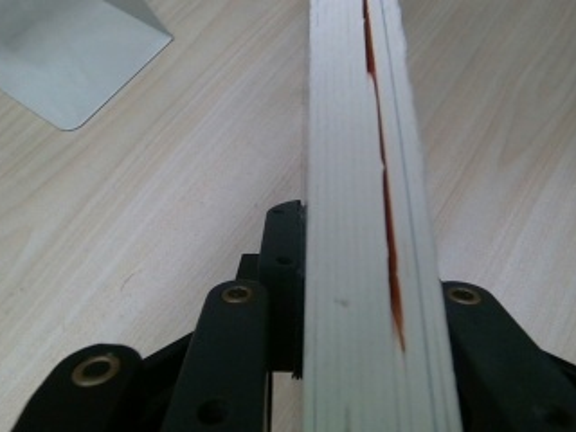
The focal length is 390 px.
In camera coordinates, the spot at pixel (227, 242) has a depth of 18.5 cm.
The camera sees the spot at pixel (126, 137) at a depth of 21.1 cm.
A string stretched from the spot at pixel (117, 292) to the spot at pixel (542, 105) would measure 23.6 cm.
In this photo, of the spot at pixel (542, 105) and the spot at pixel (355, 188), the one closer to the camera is the spot at pixel (355, 188).
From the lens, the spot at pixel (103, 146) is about 20.9 cm away.
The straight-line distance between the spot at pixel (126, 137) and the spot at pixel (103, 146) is 1.3 cm.
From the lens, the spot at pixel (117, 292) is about 17.8 cm away.
